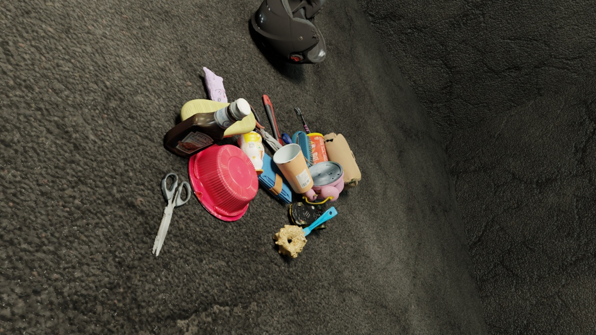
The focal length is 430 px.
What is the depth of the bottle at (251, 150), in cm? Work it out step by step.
Opposite edges: (239, 136), (262, 171)
True size across the view: about 10.7 cm
Size in the image = sqrt((262 - 239)^2 + (171 - 136)^2) = 42 px
Depth = focal length * true size / size in the image = 430 * 10.7 / 42 = 109.5 cm
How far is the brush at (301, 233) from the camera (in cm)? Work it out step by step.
Opposite edges: (332, 206), (286, 255)
True size across the view: about 17.6 cm
Size in the image = sqrt((332 - 286)^2 + (255 - 206)^2) = 67 px
Depth = focal length * true size / size in the image = 430 * 17.6 / 67 = 113.0 cm
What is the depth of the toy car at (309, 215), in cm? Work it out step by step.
Opposite edges: (290, 218), (324, 223)
True size across the view: about 9.9 cm
Size in the image = sqrt((324 - 290)^2 + (223 - 218)^2) = 34 px
Depth = focal length * true size / size in the image = 430 * 9.9 / 34 = 125.2 cm
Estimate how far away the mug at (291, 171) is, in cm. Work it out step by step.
Opposite edges: (281, 146), (310, 189)
True size across the view: about 13.7 cm
Size in the image = sqrt((310 - 281)^2 + (189 - 146)^2) = 52 px
Depth = focal length * true size / size in the image = 430 * 13.7 / 52 = 113.3 cm
